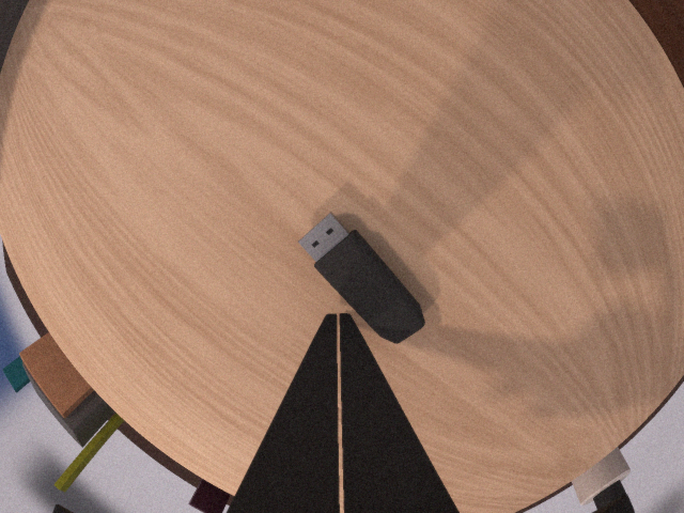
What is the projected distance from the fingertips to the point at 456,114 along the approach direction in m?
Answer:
0.008 metres
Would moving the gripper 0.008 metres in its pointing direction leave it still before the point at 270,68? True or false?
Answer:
true
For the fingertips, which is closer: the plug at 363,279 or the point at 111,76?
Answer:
the plug at 363,279
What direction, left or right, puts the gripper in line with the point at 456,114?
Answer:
right
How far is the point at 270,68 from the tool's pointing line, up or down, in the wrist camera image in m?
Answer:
0.086 metres up
